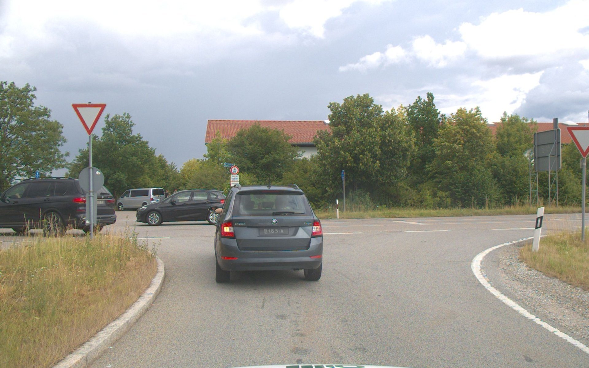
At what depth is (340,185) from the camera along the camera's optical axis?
36544 mm

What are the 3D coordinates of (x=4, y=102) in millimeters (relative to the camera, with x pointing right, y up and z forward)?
(-18354, 4656, 30860)

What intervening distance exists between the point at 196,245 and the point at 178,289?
18.2ft

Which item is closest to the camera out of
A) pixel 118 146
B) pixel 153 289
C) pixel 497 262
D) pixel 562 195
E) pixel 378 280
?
pixel 153 289

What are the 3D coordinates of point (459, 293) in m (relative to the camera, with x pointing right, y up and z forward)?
(2.31, -1.55, 7.15)

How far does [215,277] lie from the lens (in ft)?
24.0

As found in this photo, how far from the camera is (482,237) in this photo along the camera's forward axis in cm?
1371

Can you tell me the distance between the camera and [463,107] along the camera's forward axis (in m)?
39.8

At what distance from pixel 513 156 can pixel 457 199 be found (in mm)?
5844

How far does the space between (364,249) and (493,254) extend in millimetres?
2775

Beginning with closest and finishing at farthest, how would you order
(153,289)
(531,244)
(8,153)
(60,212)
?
1. (153,289)
2. (531,244)
3. (60,212)
4. (8,153)

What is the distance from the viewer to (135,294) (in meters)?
5.99

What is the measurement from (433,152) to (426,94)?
528 cm

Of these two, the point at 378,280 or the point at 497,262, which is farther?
the point at 497,262

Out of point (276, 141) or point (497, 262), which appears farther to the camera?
point (276, 141)

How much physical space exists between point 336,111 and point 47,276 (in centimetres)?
3199

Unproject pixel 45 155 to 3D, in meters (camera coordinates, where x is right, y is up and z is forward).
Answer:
(-16.63, 1.61, 32.47)

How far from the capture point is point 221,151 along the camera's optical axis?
152ft

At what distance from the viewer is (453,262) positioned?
9.65 meters

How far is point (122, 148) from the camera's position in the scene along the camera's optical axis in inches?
1956

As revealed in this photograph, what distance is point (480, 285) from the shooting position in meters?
7.56

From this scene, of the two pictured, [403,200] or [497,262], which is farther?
[403,200]

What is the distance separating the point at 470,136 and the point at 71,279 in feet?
117
